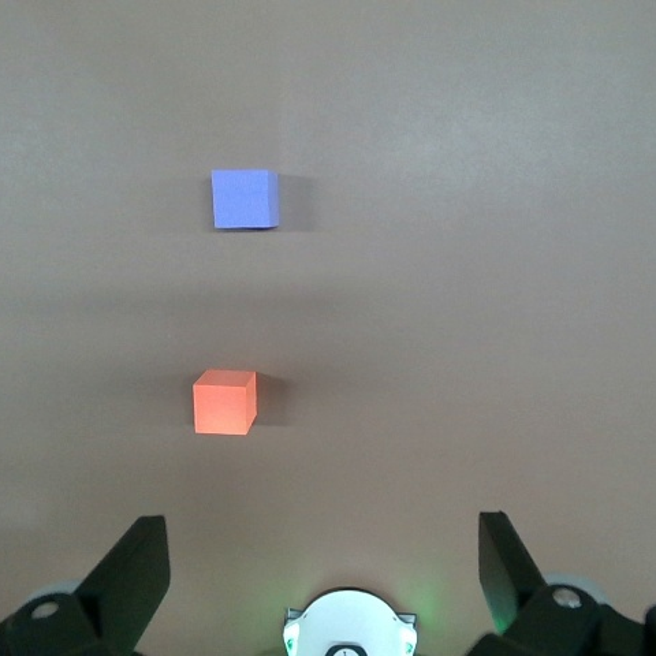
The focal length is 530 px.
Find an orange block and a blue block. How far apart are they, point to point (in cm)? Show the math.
Orange block: at (226, 406), depth ≈ 62.0 cm
Blue block: at (243, 194), depth ≈ 56.5 cm
Difference in the image plane ≈ 23.7 cm
Depth difference = 62.0 − 56.5 = 5.5 cm
Total distance = √(difference in the image plane² + depth difference²) = √(23.7² + 5.5²) = 24.3 cm
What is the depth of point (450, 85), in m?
0.58
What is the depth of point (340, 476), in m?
0.70
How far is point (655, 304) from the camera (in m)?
0.63
